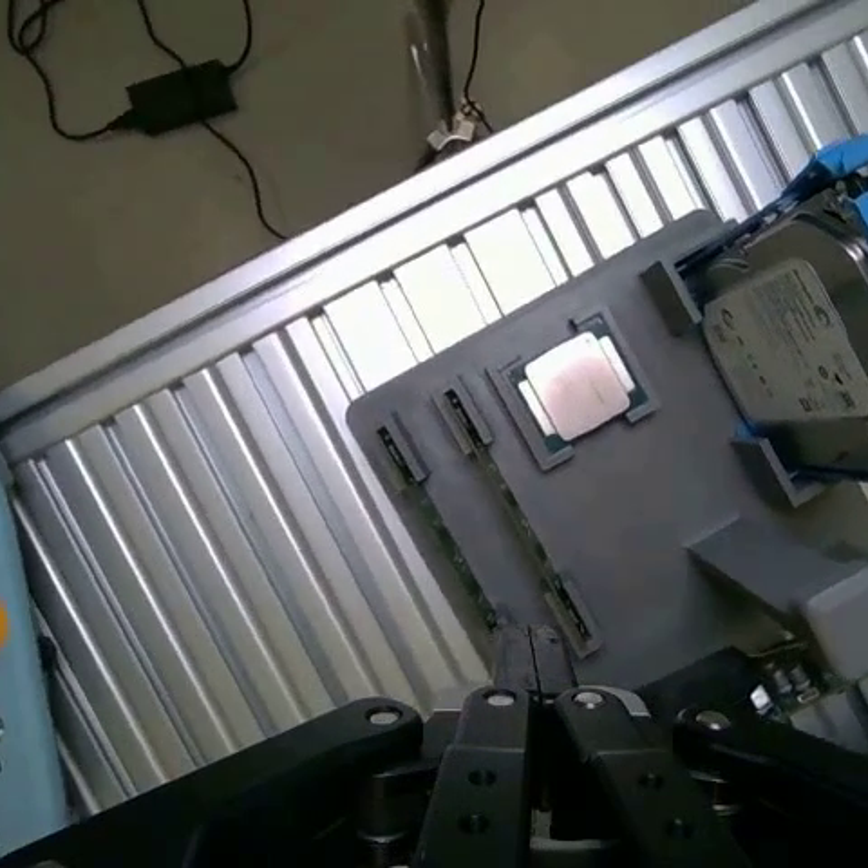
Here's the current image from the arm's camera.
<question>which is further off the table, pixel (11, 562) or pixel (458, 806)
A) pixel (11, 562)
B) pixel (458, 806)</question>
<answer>B) pixel (458, 806)</answer>
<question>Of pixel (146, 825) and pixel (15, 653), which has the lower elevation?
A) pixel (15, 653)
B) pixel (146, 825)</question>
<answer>A) pixel (15, 653)</answer>
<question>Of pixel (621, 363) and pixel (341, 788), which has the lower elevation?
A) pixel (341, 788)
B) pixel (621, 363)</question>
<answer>B) pixel (621, 363)</answer>
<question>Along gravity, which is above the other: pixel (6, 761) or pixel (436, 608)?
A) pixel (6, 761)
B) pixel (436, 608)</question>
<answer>A) pixel (6, 761)</answer>
